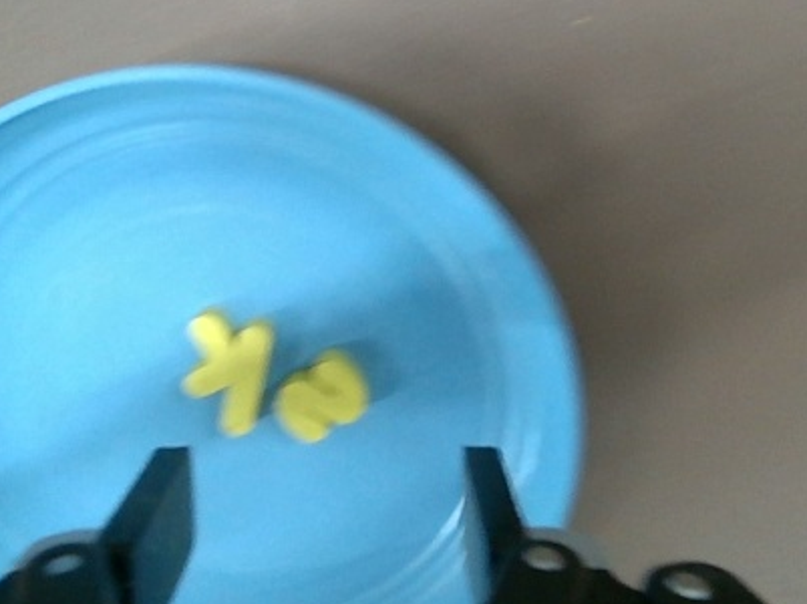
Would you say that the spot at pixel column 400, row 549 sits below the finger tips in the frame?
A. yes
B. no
A
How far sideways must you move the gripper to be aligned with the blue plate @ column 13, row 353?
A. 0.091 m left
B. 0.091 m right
A
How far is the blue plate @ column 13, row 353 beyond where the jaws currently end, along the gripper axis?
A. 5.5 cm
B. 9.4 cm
A
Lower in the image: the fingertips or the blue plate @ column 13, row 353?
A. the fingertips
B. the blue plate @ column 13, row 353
A
